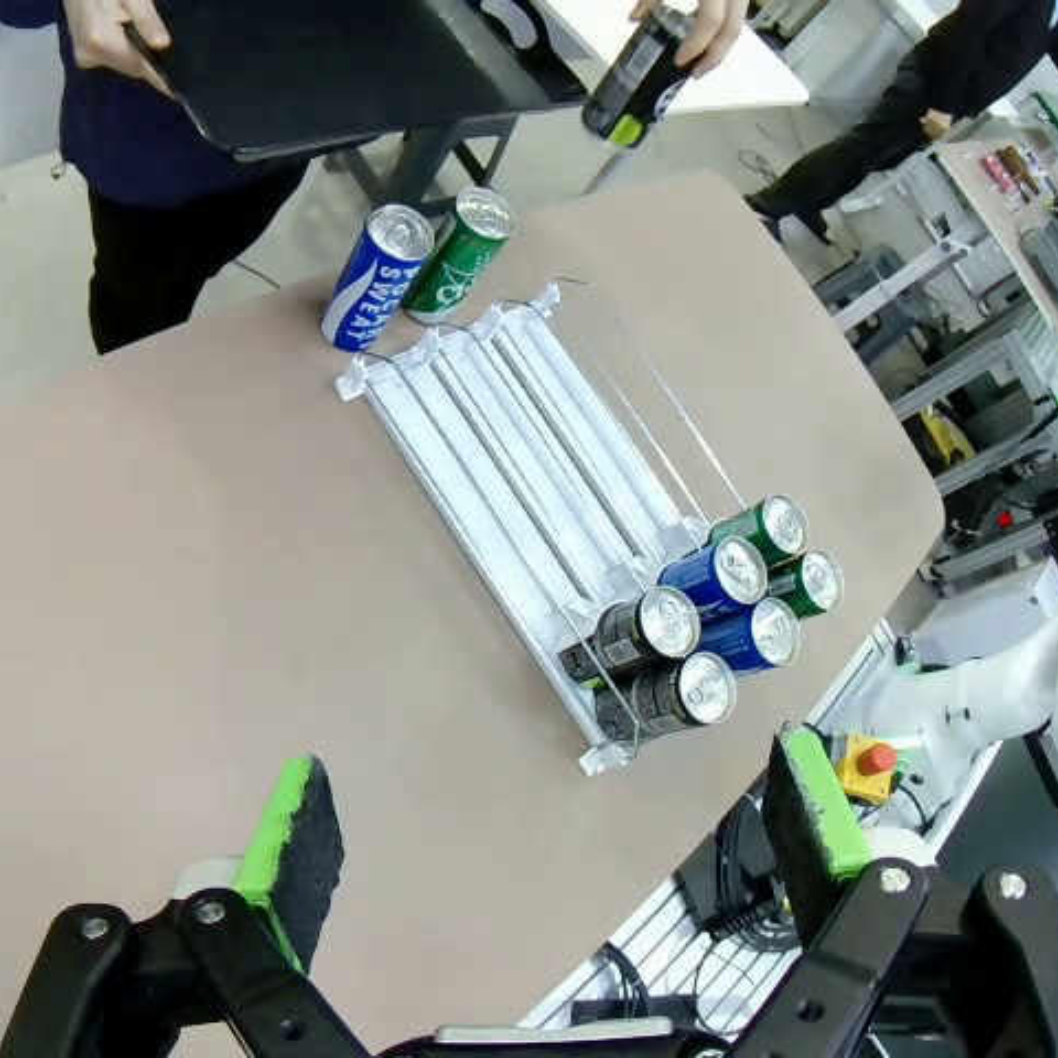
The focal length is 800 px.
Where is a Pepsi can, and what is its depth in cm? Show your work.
Location: (759, 638)
Edge pixels: (740, 613), (763, 668)
Apparent size = sqrt((763 - 740)**2 + (668 - 613)**2) = 60 px
True size ~ 4.4 cm
Depth = focal length * true size / apparent size = 800 * 4.4 / 60 = 58.7 cm
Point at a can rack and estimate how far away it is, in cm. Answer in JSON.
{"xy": [567, 519], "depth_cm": 68.2}
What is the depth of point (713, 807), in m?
0.66
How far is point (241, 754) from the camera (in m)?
0.51
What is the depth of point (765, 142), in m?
2.88
